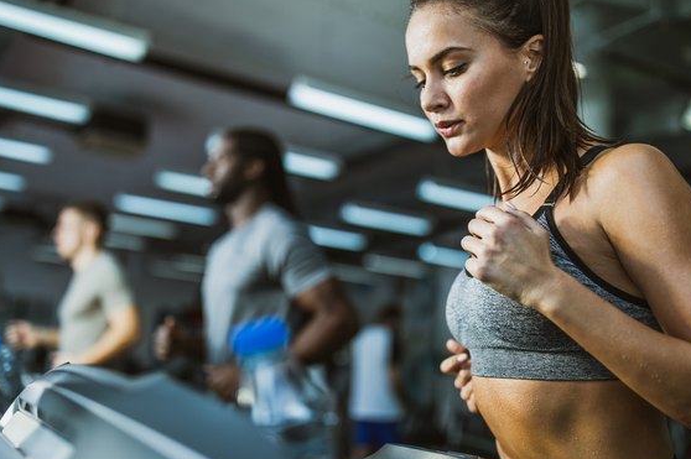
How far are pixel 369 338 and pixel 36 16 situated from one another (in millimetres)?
3325

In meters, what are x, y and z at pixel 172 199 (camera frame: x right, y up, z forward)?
(-2.52, 0.43, 10.95)

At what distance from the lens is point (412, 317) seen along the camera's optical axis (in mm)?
14026

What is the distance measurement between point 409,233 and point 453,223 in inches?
43.9

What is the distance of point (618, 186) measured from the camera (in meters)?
0.67

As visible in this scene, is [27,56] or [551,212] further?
[27,56]

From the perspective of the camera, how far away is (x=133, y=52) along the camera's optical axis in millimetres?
4549

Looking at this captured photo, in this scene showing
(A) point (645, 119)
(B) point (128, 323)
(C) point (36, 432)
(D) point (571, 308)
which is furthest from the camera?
(A) point (645, 119)

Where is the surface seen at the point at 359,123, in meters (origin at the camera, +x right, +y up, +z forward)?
(0.11, 0.79, 5.58)

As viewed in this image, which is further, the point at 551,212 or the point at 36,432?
the point at 551,212

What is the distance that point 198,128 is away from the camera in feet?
27.5

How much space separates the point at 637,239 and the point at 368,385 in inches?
208

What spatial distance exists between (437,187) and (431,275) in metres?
6.67

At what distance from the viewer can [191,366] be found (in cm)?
230

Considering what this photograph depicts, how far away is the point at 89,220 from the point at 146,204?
8319 mm

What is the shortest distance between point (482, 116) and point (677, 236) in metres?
0.20

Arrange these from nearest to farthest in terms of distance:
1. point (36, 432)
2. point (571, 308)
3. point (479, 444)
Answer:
1. point (36, 432)
2. point (571, 308)
3. point (479, 444)

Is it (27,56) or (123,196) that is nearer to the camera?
(27,56)

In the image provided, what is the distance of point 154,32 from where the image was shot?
19.7ft

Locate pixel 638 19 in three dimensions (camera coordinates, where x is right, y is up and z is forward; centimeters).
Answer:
(183, 132, 472)

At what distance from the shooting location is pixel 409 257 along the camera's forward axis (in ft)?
45.0

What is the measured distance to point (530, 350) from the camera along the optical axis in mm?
700

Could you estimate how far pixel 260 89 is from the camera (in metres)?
5.88
